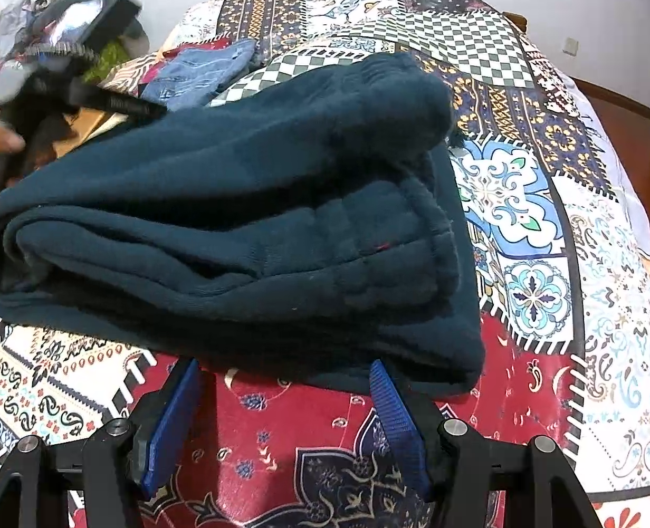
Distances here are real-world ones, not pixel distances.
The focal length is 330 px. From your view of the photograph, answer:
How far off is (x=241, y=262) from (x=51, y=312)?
0.403 feet

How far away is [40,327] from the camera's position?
131 millimetres

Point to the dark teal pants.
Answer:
(230, 230)

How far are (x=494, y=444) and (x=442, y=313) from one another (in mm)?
53

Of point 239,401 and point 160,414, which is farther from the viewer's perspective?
point 239,401

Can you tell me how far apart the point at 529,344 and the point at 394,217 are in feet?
0.52

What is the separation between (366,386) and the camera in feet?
0.40

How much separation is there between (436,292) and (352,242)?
3.3 centimetres

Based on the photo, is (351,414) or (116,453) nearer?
(116,453)

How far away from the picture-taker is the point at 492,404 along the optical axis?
13.3cm

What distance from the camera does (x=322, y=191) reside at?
0.375ft

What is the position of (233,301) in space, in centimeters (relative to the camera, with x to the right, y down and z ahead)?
(-2.9, 1.2, 10.0)

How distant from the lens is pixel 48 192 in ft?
0.32

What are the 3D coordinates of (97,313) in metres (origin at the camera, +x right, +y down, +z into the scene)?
(-0.107, 0.022, 0.126)

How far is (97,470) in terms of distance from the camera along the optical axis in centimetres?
4.8

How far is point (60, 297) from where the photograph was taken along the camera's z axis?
0.12m

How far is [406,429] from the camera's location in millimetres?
78

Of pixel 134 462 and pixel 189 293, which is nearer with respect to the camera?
pixel 134 462
